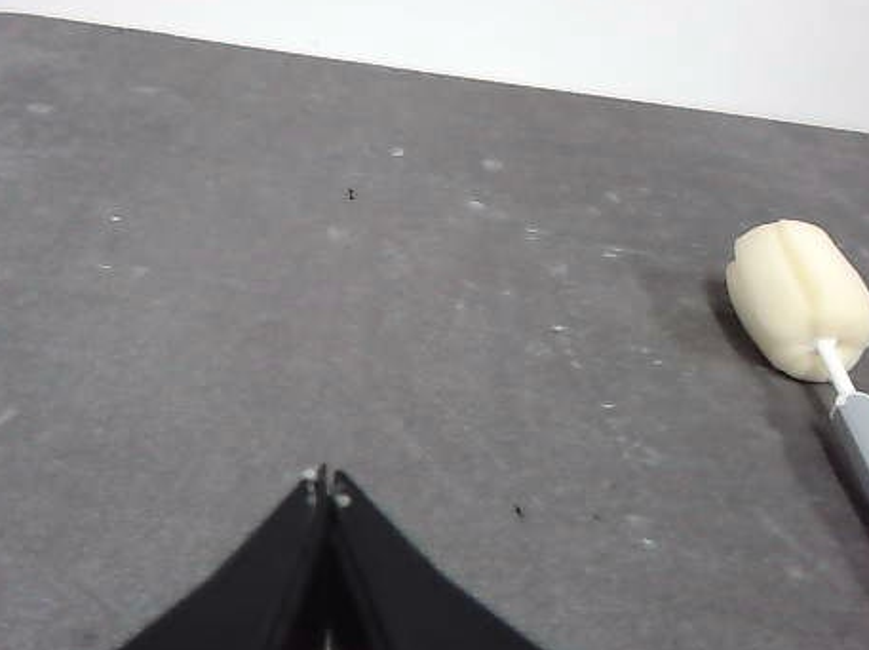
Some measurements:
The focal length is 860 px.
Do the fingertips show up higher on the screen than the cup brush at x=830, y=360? No.
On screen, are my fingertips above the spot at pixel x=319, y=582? Yes.
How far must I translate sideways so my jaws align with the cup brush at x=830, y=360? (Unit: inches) Maybe 9 inches right.
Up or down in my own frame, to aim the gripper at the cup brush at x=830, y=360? Go down.
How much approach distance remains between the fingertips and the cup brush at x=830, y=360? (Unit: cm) 23 centimeters forward.
